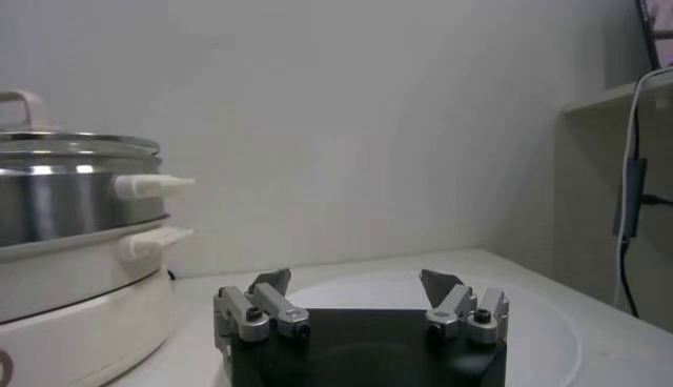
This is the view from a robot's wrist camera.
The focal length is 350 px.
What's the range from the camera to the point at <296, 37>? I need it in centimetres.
Looks like 68 centimetres.

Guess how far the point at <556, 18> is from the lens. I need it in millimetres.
Maybe 722 millimetres.

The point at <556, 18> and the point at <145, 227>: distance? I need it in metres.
Roughly 0.86 metres in a straight line.

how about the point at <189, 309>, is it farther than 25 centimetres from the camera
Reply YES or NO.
YES

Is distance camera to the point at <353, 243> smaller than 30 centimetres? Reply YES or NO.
NO

